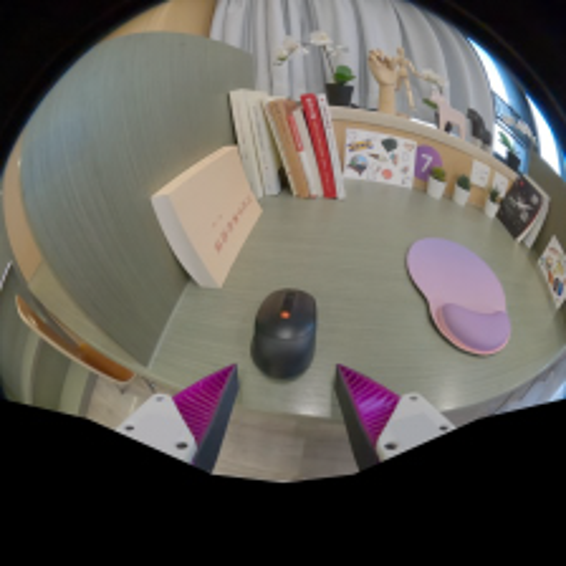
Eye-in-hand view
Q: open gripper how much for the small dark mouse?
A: 2.2 in
